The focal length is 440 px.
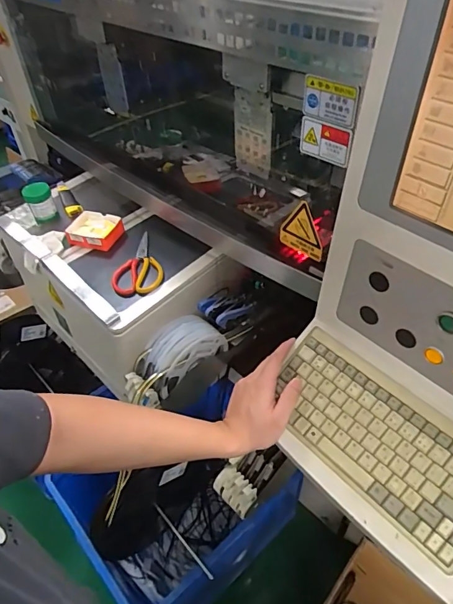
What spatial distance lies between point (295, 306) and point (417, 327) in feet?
1.959

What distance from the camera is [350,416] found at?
532 mm

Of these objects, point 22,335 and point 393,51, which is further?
point 22,335

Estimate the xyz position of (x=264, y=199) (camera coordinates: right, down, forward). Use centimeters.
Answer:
(9.0, -24.4, 104.1)

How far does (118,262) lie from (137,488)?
555 millimetres

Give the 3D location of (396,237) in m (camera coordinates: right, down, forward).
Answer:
(0.173, -0.066, 0.444)

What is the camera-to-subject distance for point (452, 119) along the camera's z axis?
0.354 metres

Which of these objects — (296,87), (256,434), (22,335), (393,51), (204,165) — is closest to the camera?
(393,51)

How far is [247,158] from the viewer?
2.947 ft

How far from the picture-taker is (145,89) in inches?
47.99

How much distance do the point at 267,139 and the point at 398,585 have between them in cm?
108.6

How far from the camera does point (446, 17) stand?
326 millimetres

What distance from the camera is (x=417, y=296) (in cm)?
45.6

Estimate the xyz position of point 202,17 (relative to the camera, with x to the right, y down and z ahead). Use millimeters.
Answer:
(-37, -443, 678)

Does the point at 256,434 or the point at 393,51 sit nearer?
the point at 393,51

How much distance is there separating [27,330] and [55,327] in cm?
13.9

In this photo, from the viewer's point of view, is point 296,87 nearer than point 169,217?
Yes

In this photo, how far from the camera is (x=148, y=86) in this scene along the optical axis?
3.963 feet

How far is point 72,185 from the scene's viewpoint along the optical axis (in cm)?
124.4

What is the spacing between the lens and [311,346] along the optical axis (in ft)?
1.927

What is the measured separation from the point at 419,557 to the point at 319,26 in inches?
24.32

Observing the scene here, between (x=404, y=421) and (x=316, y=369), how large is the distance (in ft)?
0.404

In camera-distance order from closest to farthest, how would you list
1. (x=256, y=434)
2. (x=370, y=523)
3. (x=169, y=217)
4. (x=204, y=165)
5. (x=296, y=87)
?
1. (x=370, y=523)
2. (x=256, y=434)
3. (x=296, y=87)
4. (x=169, y=217)
5. (x=204, y=165)
